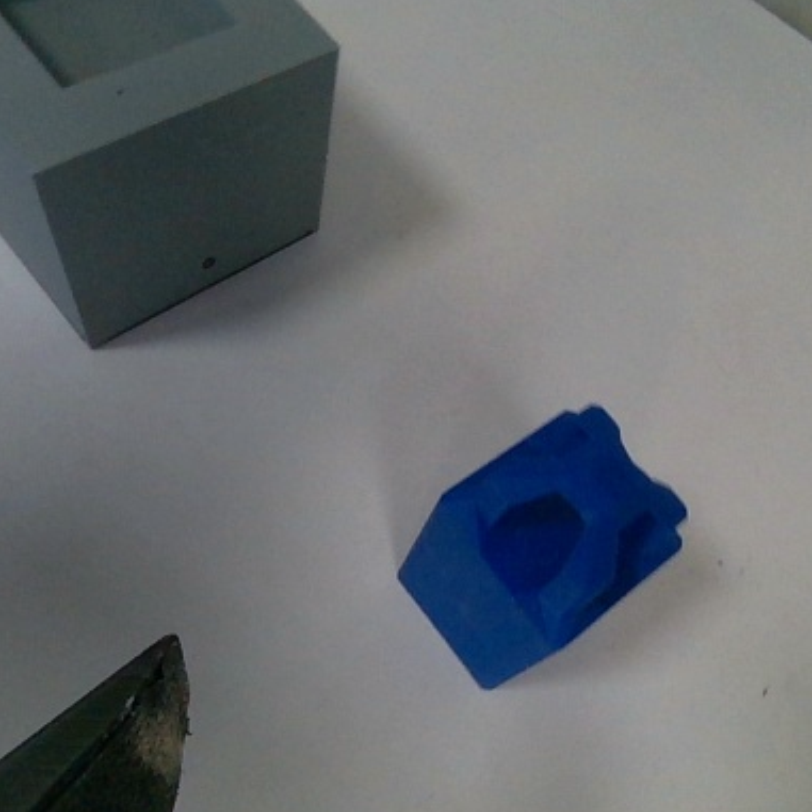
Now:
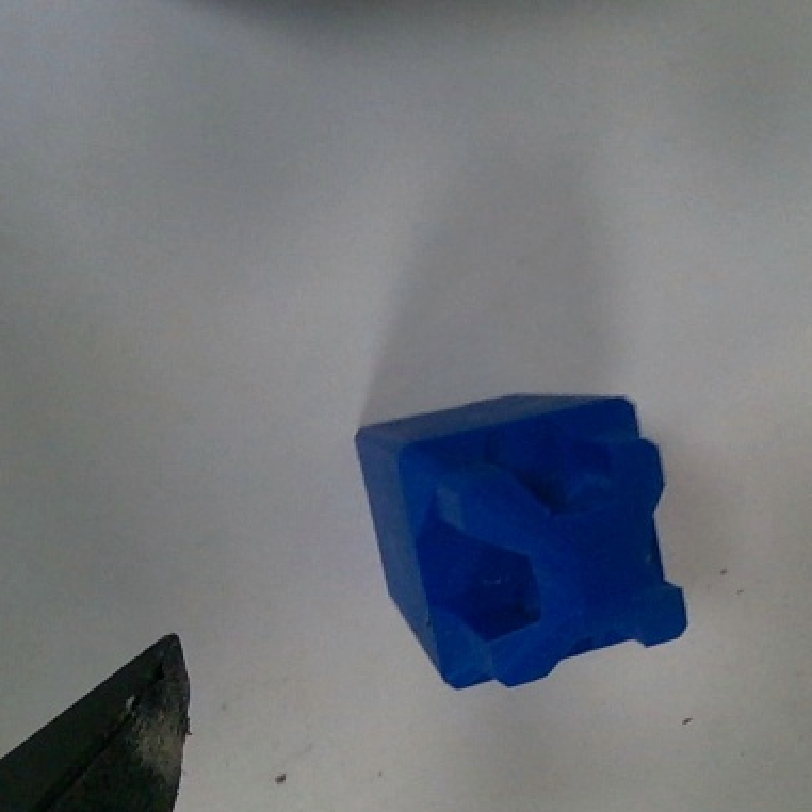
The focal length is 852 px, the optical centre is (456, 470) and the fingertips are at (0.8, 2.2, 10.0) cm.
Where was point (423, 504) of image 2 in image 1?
[473, 524]
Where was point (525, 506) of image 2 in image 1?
[544, 463]
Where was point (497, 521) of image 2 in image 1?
[529, 482]
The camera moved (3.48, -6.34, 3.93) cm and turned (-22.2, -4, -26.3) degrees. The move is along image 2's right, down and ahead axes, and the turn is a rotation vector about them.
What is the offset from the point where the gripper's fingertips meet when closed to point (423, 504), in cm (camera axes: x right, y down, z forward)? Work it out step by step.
In image 1: (473, 524)
Lens distortion: small
With the camera's turn undone = (473, 524) rotated by (22.2, 4, 26.3) degrees = (585, 212)
Parallax in y = 212 − 504 = -292 px
Pixels from centre = 212 − 470 = -258 px
Depth = (focal length × move down − pixels from centre × move ahead) / parallax = (852 × (-6.34) − (-258) × 3.93) / (-292) = (-5401.68 − (-1013.94)) / (-292) = -4387.74 / (-292) = 15.0 cm
Right of the camera = (x − centre x) × depth / focal length = (423 − 456) × 15.0 / 852 = -0.6 cm
Down from the camera = (y − centre y) × depth / focal length = (504 − 470) × 15.0 / 852 = 0.6 cm
From the fingertips = (right, down, depth) − fingertips = (-0.6, 0.6, 15.0) − (0.8, 2.2, 10.0) = (-1.4, -1.6, 5.0) cm
Between the fingers? no
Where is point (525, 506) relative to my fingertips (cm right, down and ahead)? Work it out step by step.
In image 1: (544, 463)
Lens distortion: small
With the camera's turn undone = (544, 463) rotated by (22.2, 4, 26.3) degrees = (685, 184)
Parallax in y = 184 − 506 = -322 px
Pixels from centre = 184 − 470 = -286 px
Depth = (focal length × move down − pixels from centre × move ahead) / parallax = (852 × (-6.34) − (-286) × 3.93) / (-322) = (-5401.68 − (-1123.98)) / (-322) = -4277.7 / (-322) = 13.3 cm
Right of the camera = (x − centre x) × depth / focal length = (525 − 456) × 13.3 / 852 = 1.1 cm
Down from the camera = (y − centre y) × depth / focal length = (506 − 470) × 13.3 / 852 = 0.6 cm
From the fingertips = (right, down, depth) − fingertips = (1.1, 0.6, 13.3) − (0.8, 2.2, 10.0) = (0.3, -1.6, 3.3) cm
Between the fingers? no
